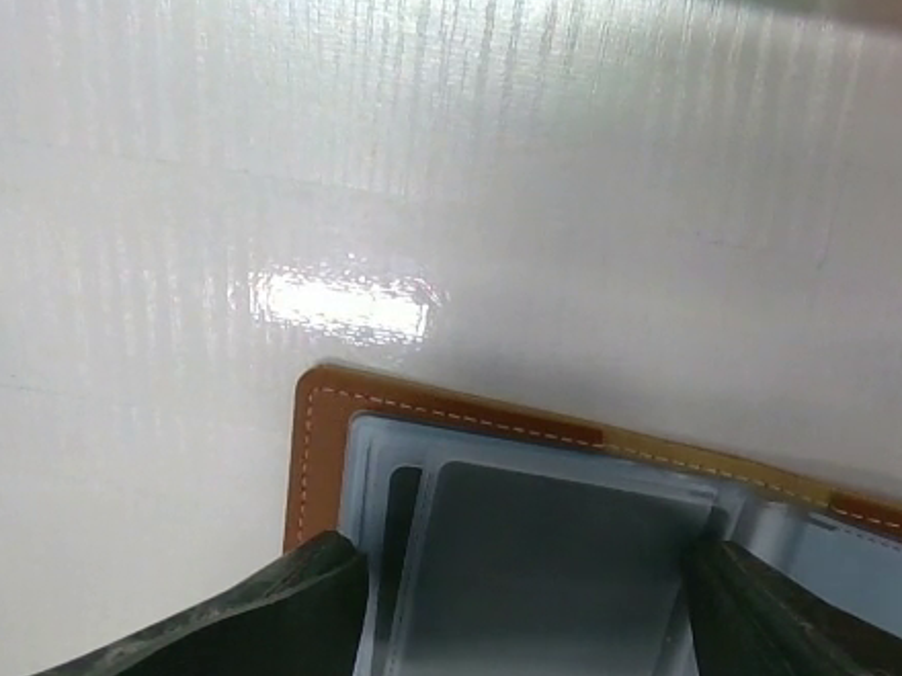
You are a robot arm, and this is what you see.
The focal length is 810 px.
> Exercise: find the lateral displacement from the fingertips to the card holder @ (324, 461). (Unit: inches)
left: 1.5 inches
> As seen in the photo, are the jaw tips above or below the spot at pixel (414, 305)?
below
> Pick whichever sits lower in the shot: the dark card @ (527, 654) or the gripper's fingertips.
the dark card @ (527, 654)
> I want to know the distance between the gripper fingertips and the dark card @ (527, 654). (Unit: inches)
0.8 inches
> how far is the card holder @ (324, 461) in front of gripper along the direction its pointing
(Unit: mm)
16 millimeters
